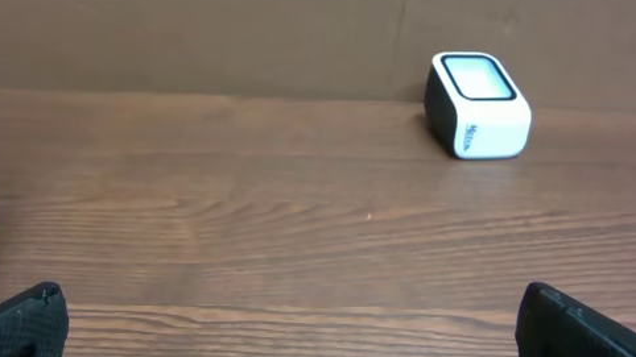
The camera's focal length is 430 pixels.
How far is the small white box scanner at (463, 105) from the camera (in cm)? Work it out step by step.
Real span ~ 11.6 cm
Edge pixels: (424, 105), (528, 105)
Apparent span = 528 - 424 = 104 px
Distance from the camera = focal length * real span / apparent span = 430 * 11.6 / 104 = 48.0 cm
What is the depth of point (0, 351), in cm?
7.4
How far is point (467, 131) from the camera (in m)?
0.47
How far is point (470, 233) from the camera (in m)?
0.38
